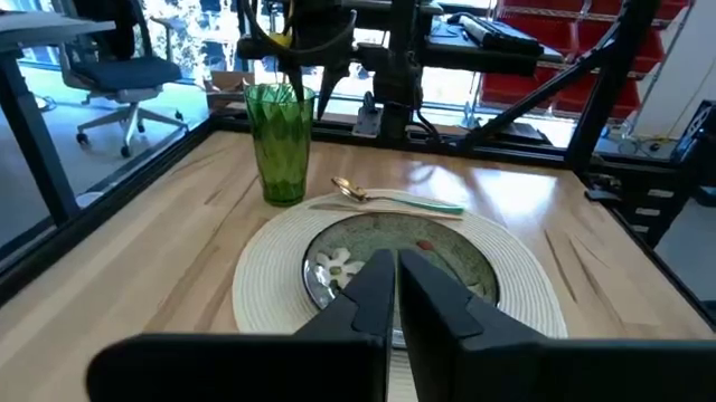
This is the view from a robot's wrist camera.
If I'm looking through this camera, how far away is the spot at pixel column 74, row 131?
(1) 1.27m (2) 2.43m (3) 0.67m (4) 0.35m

2

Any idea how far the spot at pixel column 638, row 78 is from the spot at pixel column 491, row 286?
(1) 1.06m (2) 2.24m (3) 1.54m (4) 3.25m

4

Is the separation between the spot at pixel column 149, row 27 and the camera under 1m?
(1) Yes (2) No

2

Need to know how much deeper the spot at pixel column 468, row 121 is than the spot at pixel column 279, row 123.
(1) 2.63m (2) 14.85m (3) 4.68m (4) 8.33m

1

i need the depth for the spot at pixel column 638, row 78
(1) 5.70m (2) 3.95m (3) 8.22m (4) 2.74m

4

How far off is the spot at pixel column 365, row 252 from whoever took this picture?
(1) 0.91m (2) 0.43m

2

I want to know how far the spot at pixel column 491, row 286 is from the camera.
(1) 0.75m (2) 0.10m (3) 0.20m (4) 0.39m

4

